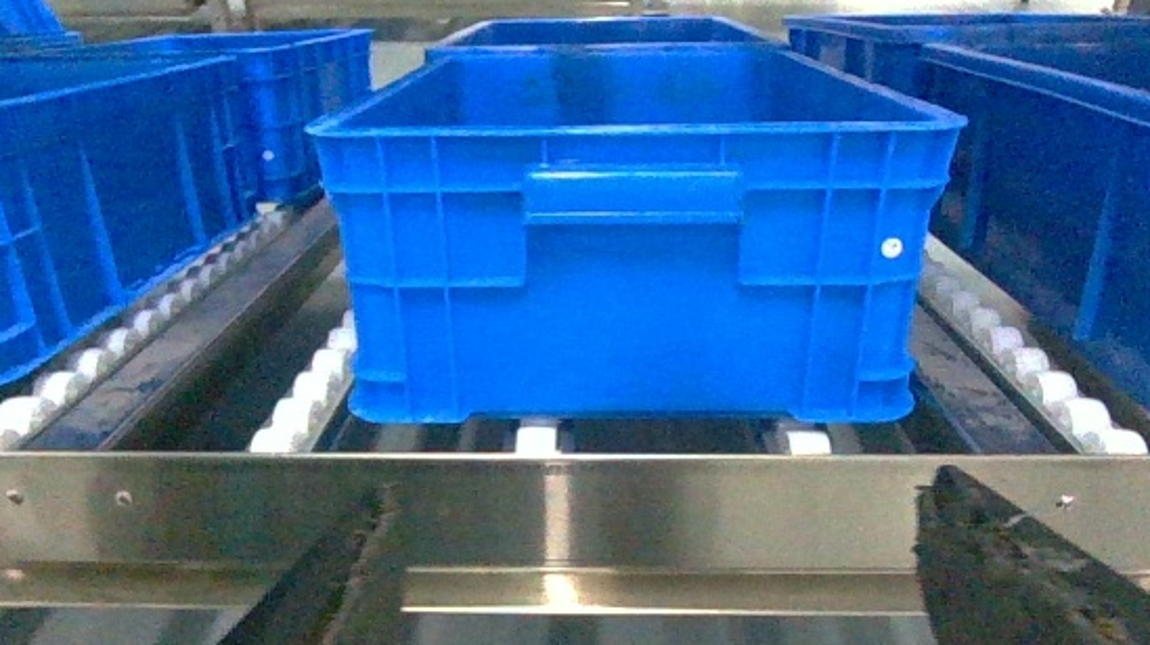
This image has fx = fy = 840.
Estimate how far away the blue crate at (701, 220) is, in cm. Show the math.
Real size ≈ 29.0 cm
Edge pixels: (340, 222), (929, 220)
Size in pixels = √((929 - 340)² + (222 - 220)²) = 589 px
Depth = focal length × real size / size in pixels = 840 × 29.0 / 589 = 41.4 cm
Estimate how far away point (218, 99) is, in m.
0.81
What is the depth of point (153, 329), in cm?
64.7
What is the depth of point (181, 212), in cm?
73.6
